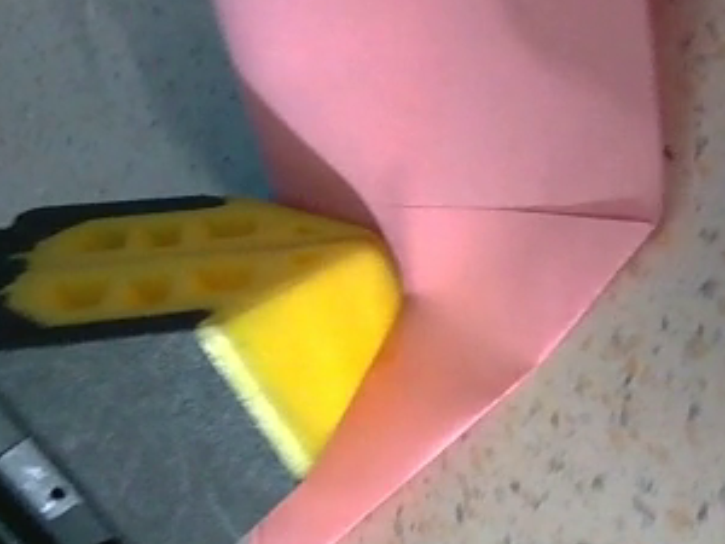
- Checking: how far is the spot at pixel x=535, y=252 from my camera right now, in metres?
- Approx. 0.147 m
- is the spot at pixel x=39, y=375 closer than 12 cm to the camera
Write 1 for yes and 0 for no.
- 0
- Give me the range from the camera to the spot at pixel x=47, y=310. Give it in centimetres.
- Approx. 15.9 cm
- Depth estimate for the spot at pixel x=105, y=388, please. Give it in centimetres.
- Approx. 15.2 cm
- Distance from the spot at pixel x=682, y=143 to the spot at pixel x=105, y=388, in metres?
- Approx. 0.094 m
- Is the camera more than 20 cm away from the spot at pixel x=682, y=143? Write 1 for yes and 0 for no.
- 0
